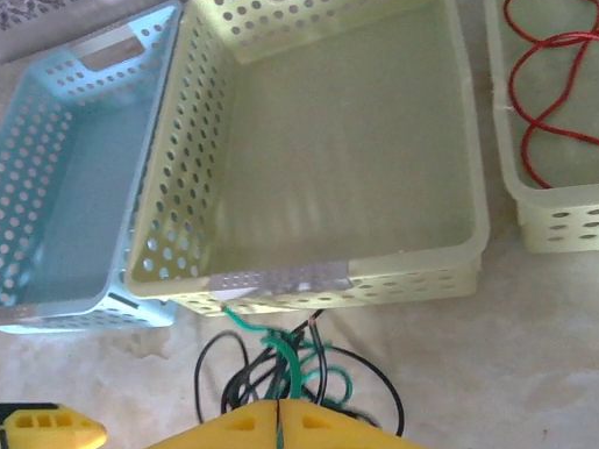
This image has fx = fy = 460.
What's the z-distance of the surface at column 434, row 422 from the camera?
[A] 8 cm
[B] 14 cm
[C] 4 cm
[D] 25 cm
D
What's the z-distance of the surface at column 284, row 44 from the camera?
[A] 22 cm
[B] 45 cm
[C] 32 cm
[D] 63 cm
B
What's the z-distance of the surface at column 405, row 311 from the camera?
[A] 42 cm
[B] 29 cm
B
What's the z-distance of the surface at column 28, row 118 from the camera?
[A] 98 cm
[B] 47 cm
B
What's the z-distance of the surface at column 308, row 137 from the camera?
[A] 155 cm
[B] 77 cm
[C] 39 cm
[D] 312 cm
C
